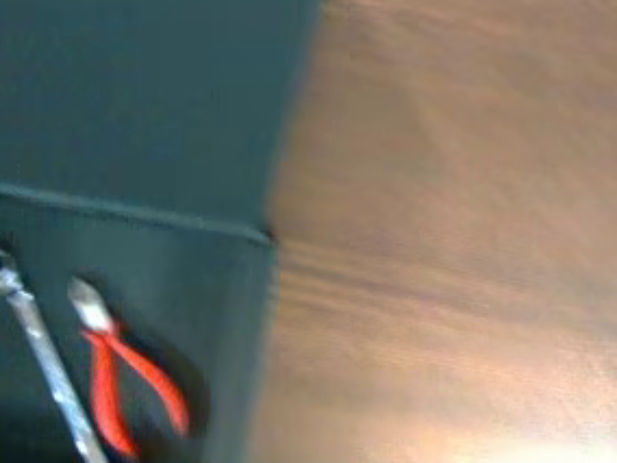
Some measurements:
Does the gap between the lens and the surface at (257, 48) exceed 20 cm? Yes.
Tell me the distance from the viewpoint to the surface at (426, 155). Close to 42 cm.
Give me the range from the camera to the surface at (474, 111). Roughly 42 cm.
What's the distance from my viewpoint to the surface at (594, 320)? Around 40 cm.
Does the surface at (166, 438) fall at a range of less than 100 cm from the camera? Yes.
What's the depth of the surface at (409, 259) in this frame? About 42 cm from the camera.
